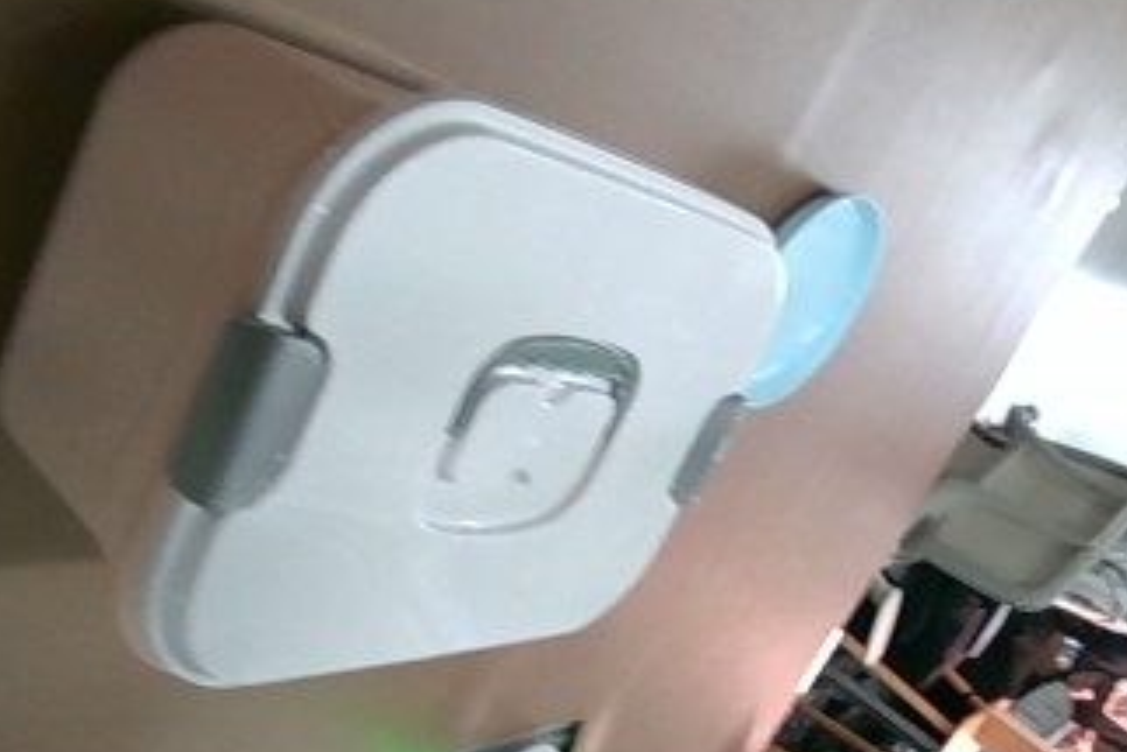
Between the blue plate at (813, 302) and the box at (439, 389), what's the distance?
~61.5cm
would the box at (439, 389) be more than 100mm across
Yes.
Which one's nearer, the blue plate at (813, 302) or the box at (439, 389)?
The box is closest.
